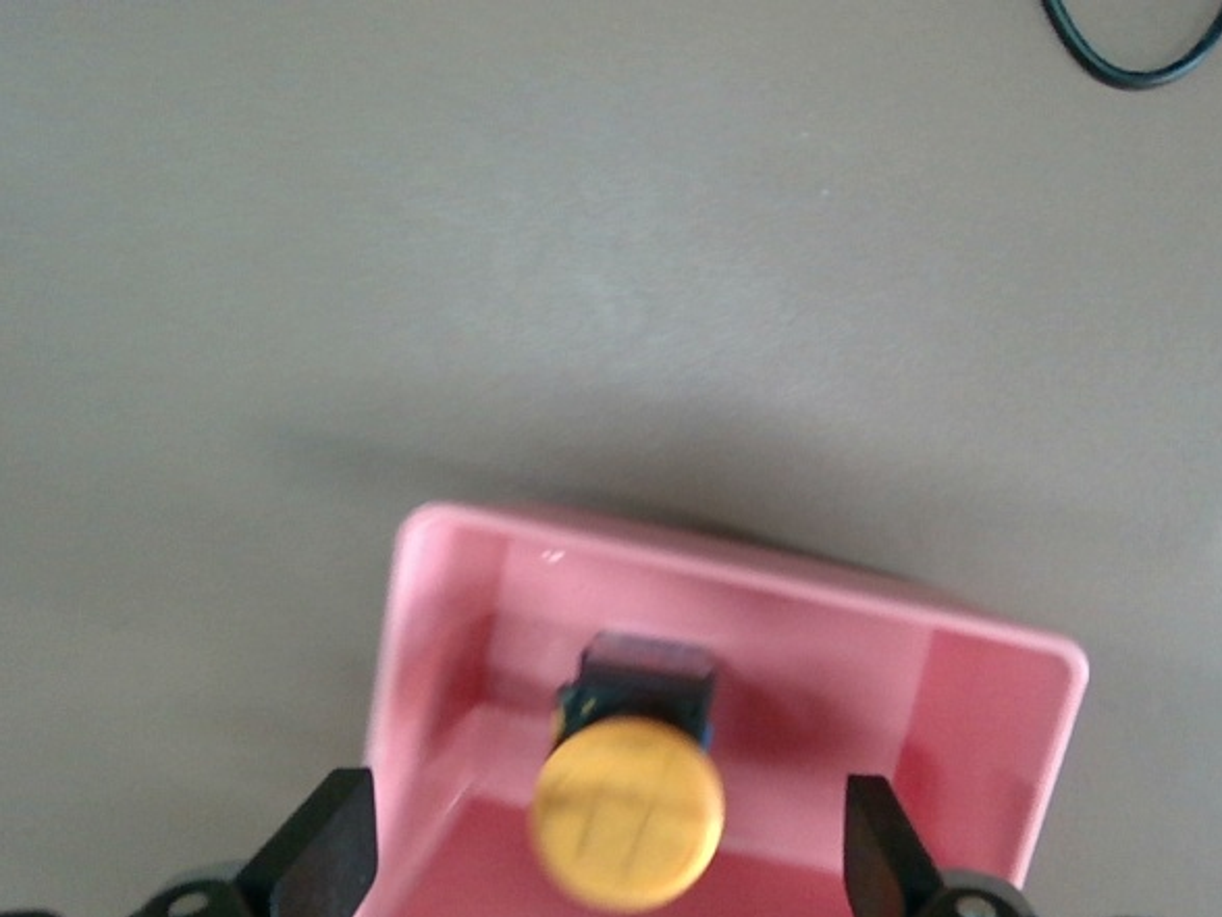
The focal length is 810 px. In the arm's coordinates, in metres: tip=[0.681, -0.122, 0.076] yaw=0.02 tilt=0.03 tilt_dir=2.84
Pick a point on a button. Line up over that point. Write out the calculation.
Button: pixel (626, 814)
Where the gripper would land: (617, 795)
Offset right in the picture ≈ 0.003 m
Offset up in the picture ≈ -0.001 m
Picture right, in the arm's axes = (cos(yaw), sin(yaw)) = (cos(0.02), sin(0.02)) = (1.000, 0.020)
Picture up, in the arm's axes = (-sin(yaw), cos(yaw)) = (-0.020, 1.000)
Move = offset right × picture right + offset up × picture up = 0.003 × (1.000, 0.020) + (-0.001) × (-0.020, 1.000) = (0.003, -0.001) m
Target = tip + move = (0.681, -0.122) + (0.003, -0.001) = (0.684, -0.123) m
Length of the move = √(0.003² + (-0.001)²) = 0.003 m
Lined up already (within 0.02 m)? 0.003 < 0.02, so yes
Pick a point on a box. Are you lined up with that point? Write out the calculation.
Box: pixel (977, 728)
Where the gripper would land: (617, 795)
Offset right in the picture ≈ 0.088 m
Offset up in the picture ≈ -0.003 m
Picture right, in the arm's axes = (cos(yaw), sin(yaw)) = (cos(0.02), sin(0.02)) = (1.000, 0.020)
Picture up, in the arm's axes = (-sin(yaw), cos(yaw)) = (-0.020, 1.000)
Move = offset right × picture right + offset up × picture up = 0.088 × (1.000, 0.020) + (-0.003) × (-0.020, 1.000) = (0.088, -0.001) m
Target = tip + move = (0.681, -0.122) + (0.088, -0.001) = (0.769, -0.123) m
Length of the move = √(0.088² + (-0.001)²) = 0.088 m
Lined up (within 0.02 m)? 0.088 ≥ 0.02, so no
